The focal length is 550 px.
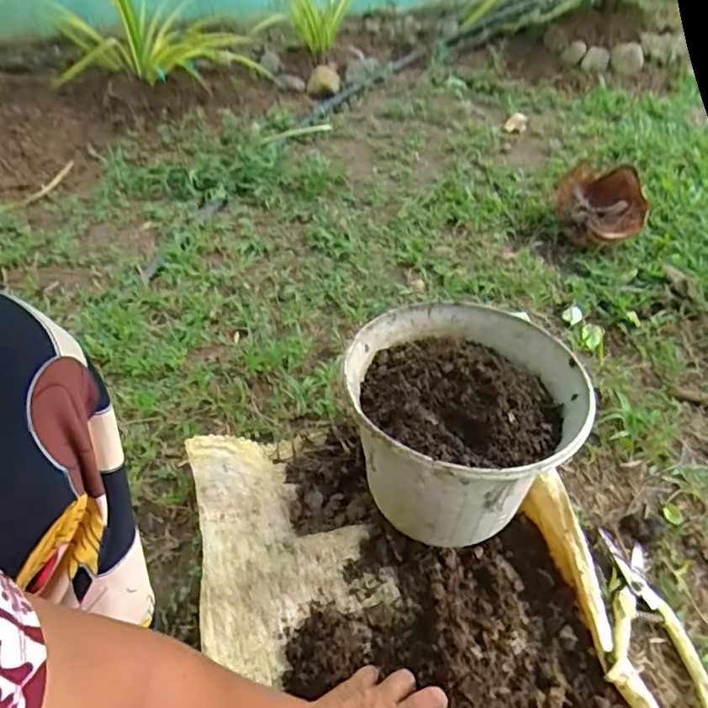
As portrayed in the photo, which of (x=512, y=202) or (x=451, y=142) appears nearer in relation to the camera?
(x=512, y=202)

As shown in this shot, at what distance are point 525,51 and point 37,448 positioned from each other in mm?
1595

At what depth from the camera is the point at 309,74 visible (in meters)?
1.391

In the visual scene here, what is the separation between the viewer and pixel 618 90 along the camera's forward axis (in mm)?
1356

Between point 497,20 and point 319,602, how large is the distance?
164.9 centimetres

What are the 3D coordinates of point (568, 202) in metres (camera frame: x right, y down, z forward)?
(0.377, -0.267, 0.971)

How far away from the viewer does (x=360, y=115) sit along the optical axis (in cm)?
127.7

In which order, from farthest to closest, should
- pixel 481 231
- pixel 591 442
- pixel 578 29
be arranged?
1. pixel 578 29
2. pixel 481 231
3. pixel 591 442

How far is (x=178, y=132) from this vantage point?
1271mm

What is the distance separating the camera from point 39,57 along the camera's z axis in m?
1.584

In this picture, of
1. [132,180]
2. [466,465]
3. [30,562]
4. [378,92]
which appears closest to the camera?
[30,562]

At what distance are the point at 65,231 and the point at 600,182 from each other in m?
0.964

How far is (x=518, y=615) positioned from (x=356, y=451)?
0.242 meters

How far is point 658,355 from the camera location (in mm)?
818

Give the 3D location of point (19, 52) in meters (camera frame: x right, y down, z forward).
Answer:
(-1.004, -0.906, 1.660)

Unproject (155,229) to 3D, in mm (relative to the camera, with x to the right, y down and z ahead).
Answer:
(-357, -224, 997)

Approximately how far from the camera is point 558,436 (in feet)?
1.629

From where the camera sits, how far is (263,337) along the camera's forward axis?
0.821 metres

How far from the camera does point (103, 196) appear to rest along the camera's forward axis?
1.079 m

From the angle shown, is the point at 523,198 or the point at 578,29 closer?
the point at 523,198

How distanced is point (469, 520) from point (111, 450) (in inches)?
12.78

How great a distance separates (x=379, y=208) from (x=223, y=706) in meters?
0.884

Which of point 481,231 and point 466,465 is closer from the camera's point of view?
point 466,465
